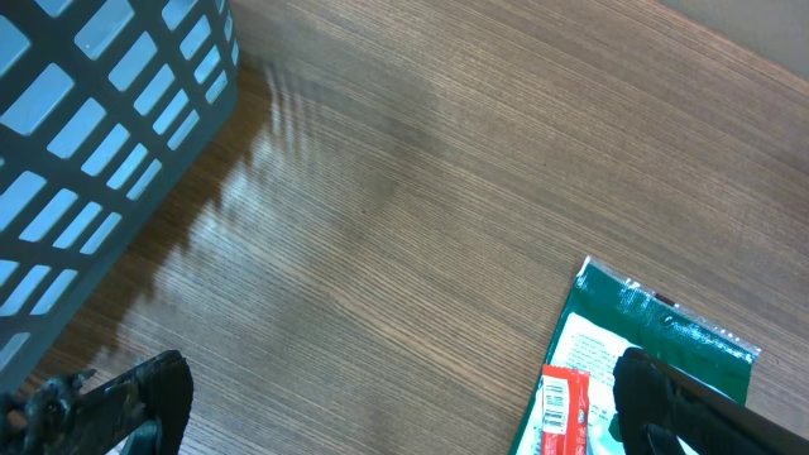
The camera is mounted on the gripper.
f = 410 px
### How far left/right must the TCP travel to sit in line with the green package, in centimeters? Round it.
right 15

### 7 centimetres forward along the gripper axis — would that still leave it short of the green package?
yes

